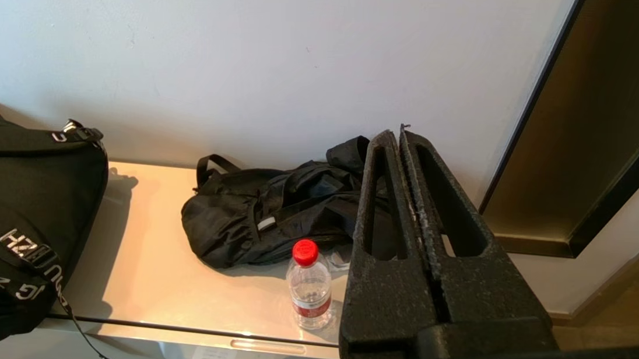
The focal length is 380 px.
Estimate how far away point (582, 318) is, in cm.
127.9
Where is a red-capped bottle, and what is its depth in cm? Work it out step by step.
Location: (309, 284)
Endpoints: (289, 288), (331, 280)
Size in the image = sqrt((331 - 289)**2 + (288 - 280)**2) = 43 px
Physical size ~ 6.1 cm
Distance from the camera = focal length * physical size / size in the image = 380 * 6.1 / 43 = 53.9 cm
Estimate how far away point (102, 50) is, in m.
0.680
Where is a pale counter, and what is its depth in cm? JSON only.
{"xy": [146, 274], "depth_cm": 70.2}
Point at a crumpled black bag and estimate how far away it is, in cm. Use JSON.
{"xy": [262, 215], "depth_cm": 70.0}
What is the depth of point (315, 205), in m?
0.658
